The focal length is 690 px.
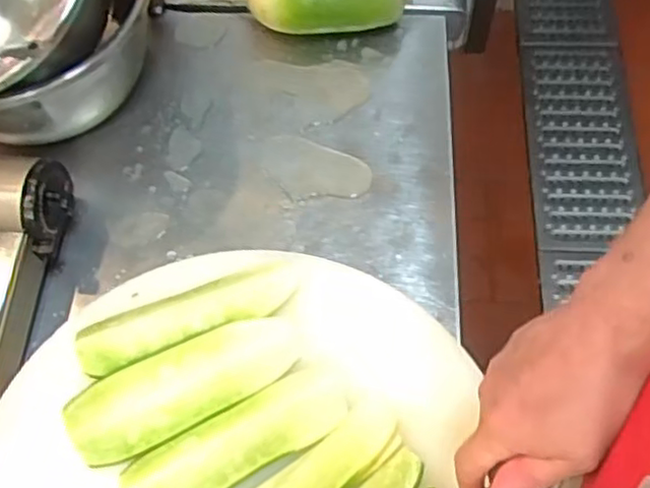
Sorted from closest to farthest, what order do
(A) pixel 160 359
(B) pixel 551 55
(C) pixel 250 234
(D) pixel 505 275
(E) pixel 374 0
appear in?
(A) pixel 160 359 < (C) pixel 250 234 < (E) pixel 374 0 < (D) pixel 505 275 < (B) pixel 551 55

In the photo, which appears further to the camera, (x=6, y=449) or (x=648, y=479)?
(x=6, y=449)

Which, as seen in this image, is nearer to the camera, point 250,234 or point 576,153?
point 250,234

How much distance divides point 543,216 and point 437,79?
0.91 metres

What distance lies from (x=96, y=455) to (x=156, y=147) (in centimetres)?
33.2

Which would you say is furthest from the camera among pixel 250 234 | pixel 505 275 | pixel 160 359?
pixel 505 275

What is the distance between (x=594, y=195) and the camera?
5.239 ft

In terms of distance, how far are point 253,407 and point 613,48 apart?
1641mm

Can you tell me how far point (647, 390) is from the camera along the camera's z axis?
0.36 metres

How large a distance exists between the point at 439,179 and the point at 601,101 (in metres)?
1.20

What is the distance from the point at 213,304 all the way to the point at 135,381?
84mm

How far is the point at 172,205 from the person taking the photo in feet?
2.27

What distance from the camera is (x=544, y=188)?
62.70 inches

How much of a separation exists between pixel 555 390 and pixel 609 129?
1441mm

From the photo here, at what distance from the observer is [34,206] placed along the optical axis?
0.63 m

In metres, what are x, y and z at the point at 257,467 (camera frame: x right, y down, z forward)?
(-0.050, 0.166, 0.517)

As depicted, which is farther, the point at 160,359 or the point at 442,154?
the point at 442,154

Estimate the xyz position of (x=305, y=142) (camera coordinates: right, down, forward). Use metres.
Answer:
(-0.020, -0.104, 0.717)

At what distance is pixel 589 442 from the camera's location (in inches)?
14.73

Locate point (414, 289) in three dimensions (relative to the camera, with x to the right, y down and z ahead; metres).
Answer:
(0.083, 0.042, 0.637)

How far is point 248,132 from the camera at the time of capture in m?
0.72

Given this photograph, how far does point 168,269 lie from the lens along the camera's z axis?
1.971 feet

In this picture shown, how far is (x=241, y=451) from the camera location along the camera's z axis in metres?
0.52
